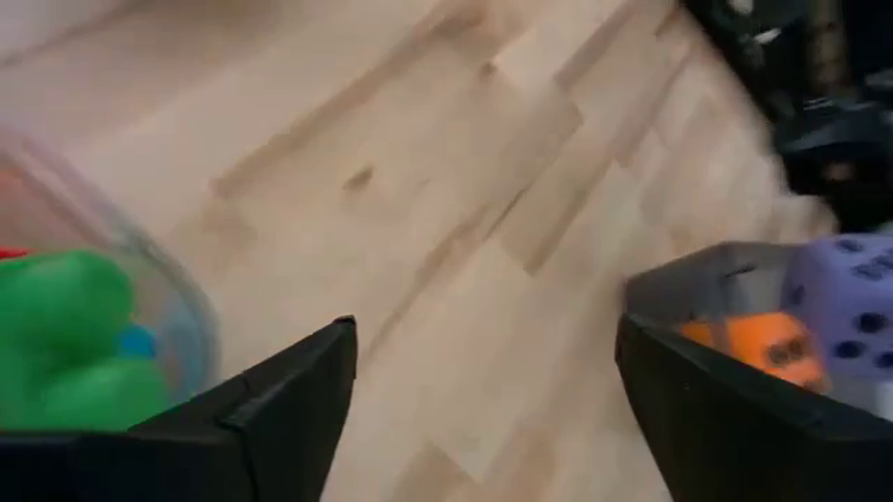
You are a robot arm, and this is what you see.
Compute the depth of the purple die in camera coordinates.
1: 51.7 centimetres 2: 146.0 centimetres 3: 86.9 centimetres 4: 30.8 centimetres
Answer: 4: 30.8 centimetres
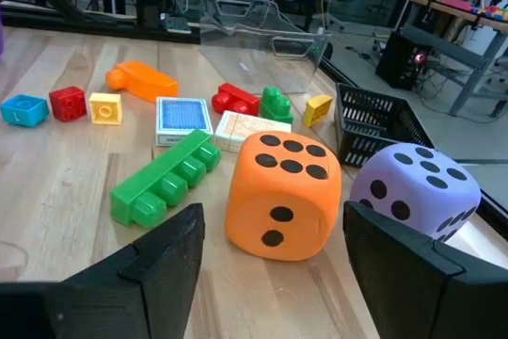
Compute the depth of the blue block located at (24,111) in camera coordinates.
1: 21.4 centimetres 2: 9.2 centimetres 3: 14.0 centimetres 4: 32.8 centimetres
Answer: 4: 32.8 centimetres
